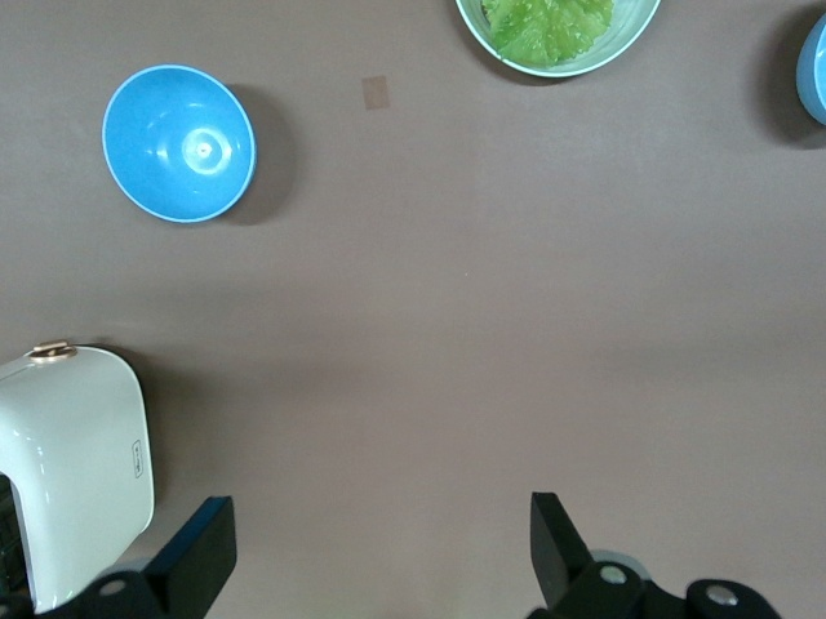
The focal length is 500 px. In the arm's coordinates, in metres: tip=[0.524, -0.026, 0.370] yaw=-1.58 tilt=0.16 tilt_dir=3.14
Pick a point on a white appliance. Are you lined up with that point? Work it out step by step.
White appliance: pixel (75, 461)
Where the gripper would land: (406, 287)
Offset right in the picture ~ -0.294 m
Offset up in the picture ~ -0.128 m
Picture right, in the arm's axes = (cos(yaw), sin(yaw)) = (cos(-1.58), sin(-1.58)) = (-0.009, -1.000)
Picture up, in the arm's axes = (-sin(yaw), cos(yaw)) = (1.000, -0.009)
Move = offset right * picture right + offset up * picture up = -0.294 * (-0.009, -1.000) + (-0.128) * (1.000, -0.009) = (-0.125, 0.295) m
New position = tip + move = (0.524, -0.026) + (-0.125, 0.295) = (0.399, 0.269) m
Distance to move = sqrt((-0.125)**2 + 0.295**2) = 0.320 m
Lined up (within 0.02 m)? 0.320 >= 0.02, so no
